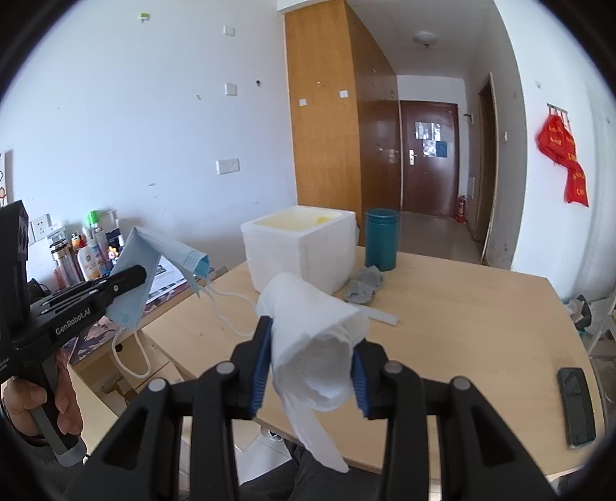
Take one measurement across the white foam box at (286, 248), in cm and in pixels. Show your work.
True size: about 23.7 cm
Edges: (245, 248), (355, 250)
Size in the image = sqrt((355 - 245)^2 + (250 - 248)^2) = 110 px
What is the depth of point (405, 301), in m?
0.46
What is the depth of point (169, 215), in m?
1.05
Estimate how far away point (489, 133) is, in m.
1.87
